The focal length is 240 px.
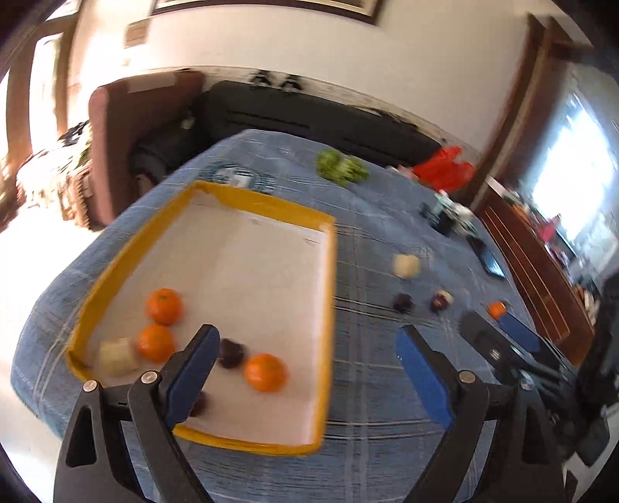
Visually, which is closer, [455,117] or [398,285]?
[398,285]

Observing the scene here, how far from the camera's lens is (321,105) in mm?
1318

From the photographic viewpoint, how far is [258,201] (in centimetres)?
35.1

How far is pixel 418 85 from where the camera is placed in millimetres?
1250

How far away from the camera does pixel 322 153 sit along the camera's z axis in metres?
0.61

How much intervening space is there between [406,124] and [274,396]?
1815 mm

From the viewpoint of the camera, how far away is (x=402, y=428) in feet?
0.61

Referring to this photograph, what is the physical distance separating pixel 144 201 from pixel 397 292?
0.43m

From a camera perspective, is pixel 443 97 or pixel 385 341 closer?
pixel 385 341

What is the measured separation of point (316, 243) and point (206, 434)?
292 millimetres

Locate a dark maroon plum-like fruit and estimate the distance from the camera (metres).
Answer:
[231,353], 0.187 metres

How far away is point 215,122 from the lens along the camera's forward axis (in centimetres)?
131.5

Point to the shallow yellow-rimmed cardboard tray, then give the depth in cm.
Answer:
(329, 310), 23.4 cm

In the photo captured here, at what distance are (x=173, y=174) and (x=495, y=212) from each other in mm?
1596

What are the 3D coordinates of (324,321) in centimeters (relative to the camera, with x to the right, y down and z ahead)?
(1.6, 6.4, 24.4)

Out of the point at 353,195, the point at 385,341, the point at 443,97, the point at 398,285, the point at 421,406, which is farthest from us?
the point at 443,97

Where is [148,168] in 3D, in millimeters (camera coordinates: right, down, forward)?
(-877, -505, 1020)

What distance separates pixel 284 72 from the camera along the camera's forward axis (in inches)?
51.49

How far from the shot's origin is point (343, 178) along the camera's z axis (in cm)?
56.8
